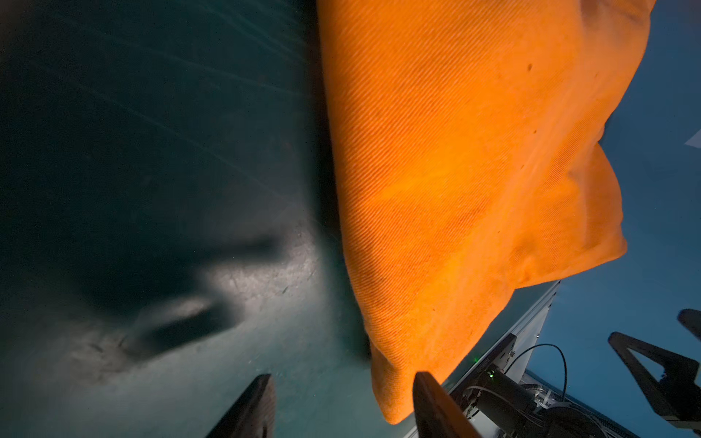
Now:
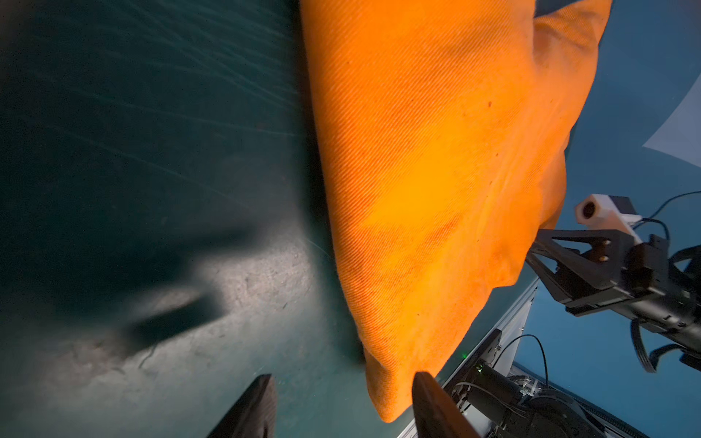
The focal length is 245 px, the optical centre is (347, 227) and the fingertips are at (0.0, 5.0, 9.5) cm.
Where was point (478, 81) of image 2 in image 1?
[518, 36]
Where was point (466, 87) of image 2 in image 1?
[504, 41]
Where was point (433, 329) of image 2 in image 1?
[446, 326]
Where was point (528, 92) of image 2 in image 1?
[575, 57]
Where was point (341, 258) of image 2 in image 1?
[349, 238]
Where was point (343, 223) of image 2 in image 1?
[352, 197]
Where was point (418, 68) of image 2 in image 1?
[448, 15]
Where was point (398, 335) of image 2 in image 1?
[408, 330]
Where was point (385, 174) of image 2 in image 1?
[403, 140]
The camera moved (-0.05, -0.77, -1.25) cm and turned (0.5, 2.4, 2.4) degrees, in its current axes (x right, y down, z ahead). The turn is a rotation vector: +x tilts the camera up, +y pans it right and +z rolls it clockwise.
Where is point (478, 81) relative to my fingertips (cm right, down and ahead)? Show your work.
In image 1: (518, 36)
Lens distortion: small
With the camera's turn undone = (518, 36) rotated by (-0.5, -2.4, -2.4) degrees = (494, 38)
Parallax in y = 38 - 81 = -43 px
Pixels from centre = 38 - 227 = -189 px
Depth = (focal length * move down - pixels from centre * move ahead) / parallax = (245 * (-0.77) - (-189) * (-1.25)) / (-43) = (-188.65 - 236.25) / (-43) = -424.9 / (-43) = 9.9 cm
Right of the camera ~ 5.3 cm
Down from the camera ~ -5.5 cm
Offset = (right, down, depth) - fingertips = (5.3, -5.5, 9.9) - (0.0, 5.0, 9.5) = (5.3, -10.5, 0.4) cm
Between the fingers? no
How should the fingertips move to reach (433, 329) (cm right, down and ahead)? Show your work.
In image 1: (446, 326)
Lens distortion: small
With the camera's turn undone = (446, 326) rotated by (-0.5, -2.4, -2.4) degrees = (439, 323)
Parallax in x = 439 - 433 = 6 px, too small to triangulate
Depth by eye ~ 17.5 cm
Right of the camera ~ 6.2 cm
Down from the camera ~ 6.8 cm
Offset = (right, down, depth) - fingertips = (6.2, 6.8, 17.5) - (0.0, 5.0, 9.5) = (6.2, 1.8, 8.0) cm
Between the fingers? no
